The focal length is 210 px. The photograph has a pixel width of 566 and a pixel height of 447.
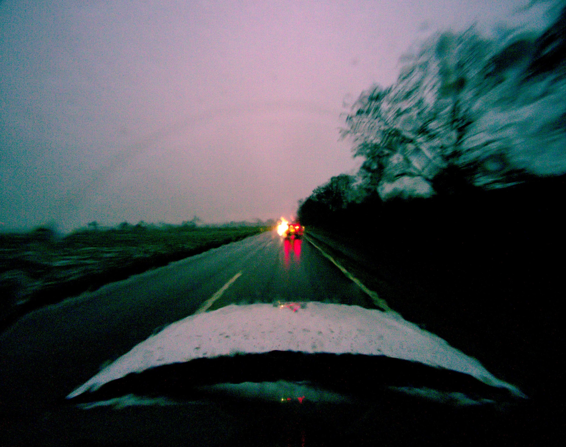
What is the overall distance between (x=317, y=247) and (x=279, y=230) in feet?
28.5

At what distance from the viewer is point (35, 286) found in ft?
32.4

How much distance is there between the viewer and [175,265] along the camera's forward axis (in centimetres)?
933

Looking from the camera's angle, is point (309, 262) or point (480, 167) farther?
point (480, 167)

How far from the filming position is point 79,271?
13098 millimetres

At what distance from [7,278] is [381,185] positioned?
25308mm

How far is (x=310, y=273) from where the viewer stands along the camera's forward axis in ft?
21.1

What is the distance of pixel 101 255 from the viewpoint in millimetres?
21238

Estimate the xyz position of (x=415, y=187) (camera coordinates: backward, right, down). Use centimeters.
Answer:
(-1824, 1109, -293)

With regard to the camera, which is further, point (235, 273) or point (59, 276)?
point (59, 276)

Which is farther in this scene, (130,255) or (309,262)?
(130,255)

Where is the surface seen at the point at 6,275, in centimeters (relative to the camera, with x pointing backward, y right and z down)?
(-1225, -1621, 307)

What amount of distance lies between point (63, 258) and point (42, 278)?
1182 centimetres

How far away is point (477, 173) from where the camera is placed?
9.73 m

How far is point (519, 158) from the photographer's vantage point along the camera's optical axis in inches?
360

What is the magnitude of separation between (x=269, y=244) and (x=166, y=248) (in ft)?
50.4

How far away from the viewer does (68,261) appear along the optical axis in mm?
17626

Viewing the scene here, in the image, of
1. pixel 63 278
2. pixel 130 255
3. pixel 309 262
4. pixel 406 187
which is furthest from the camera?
pixel 130 255

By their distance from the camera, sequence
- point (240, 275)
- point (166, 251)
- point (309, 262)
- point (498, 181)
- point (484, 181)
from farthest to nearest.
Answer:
point (166, 251), point (484, 181), point (498, 181), point (309, 262), point (240, 275)

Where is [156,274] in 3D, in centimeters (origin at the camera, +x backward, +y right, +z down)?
(-735, -451, 180)

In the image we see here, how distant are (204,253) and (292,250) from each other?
11.0 metres

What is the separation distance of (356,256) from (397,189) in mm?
11137

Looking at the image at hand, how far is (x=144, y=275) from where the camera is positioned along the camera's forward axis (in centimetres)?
727
